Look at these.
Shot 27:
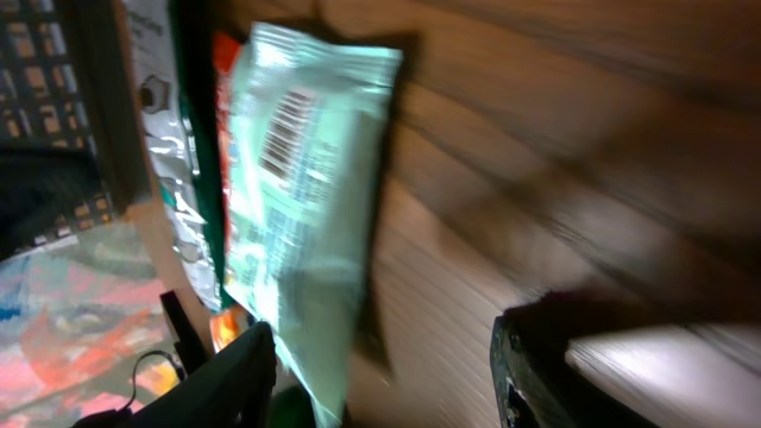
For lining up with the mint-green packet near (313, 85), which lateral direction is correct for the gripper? left
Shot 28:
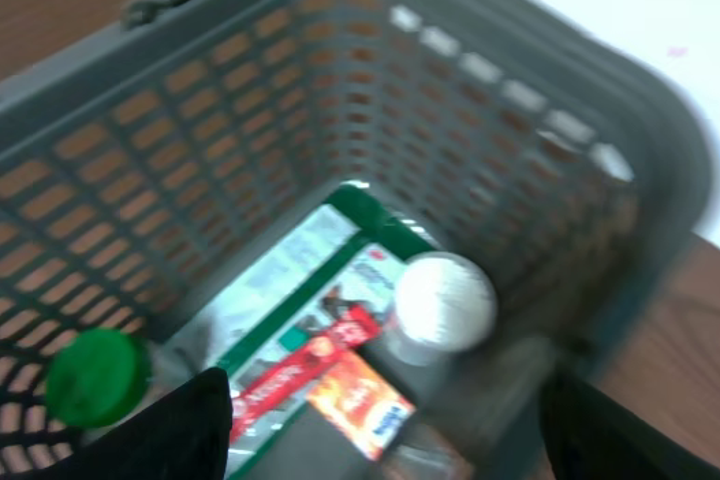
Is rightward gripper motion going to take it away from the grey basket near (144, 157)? yes
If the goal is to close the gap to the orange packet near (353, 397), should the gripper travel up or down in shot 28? down
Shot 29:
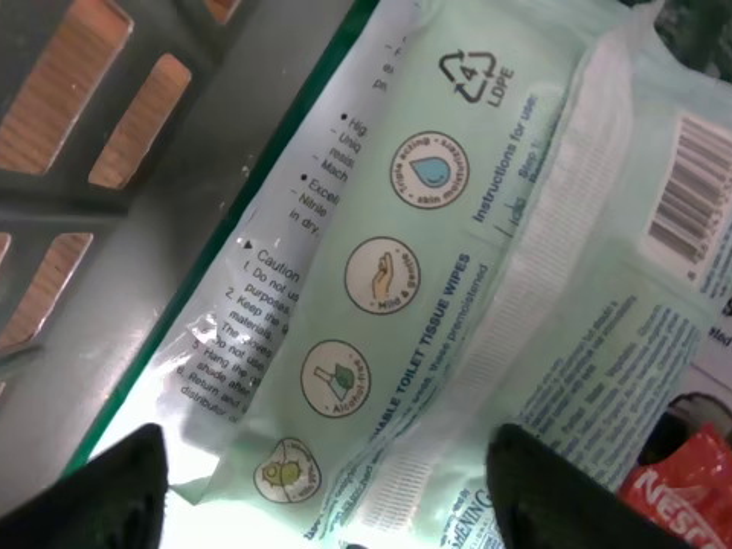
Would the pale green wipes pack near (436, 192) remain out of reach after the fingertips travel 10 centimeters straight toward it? no
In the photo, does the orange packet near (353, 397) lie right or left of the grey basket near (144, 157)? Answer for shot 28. right
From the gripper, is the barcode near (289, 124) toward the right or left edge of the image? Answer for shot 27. left
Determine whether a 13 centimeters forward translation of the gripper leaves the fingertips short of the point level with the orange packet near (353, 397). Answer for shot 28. yes
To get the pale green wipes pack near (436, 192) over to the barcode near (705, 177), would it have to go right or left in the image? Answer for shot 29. right
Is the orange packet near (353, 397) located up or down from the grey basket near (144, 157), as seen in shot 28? down
